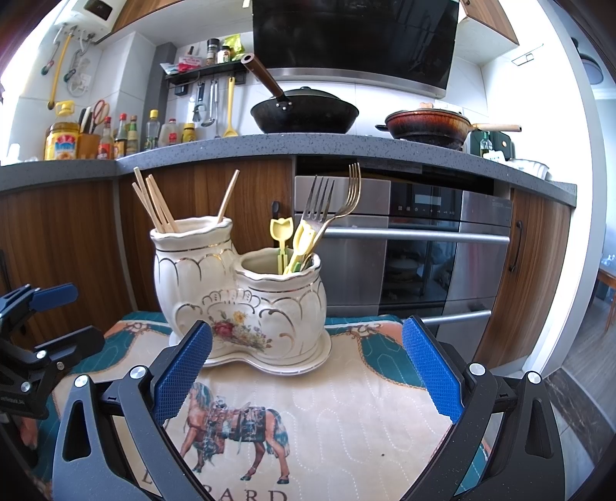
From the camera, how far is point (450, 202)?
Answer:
Roughly 46.8 cm from the viewpoint.
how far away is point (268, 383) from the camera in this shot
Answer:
Approximately 21.0 cm.
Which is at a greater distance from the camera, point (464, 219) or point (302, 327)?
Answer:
Point (464, 219) is farther.
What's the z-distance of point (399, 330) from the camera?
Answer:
I'd say 30.0 cm.
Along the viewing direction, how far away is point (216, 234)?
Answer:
Roughly 19.2 cm from the viewpoint.
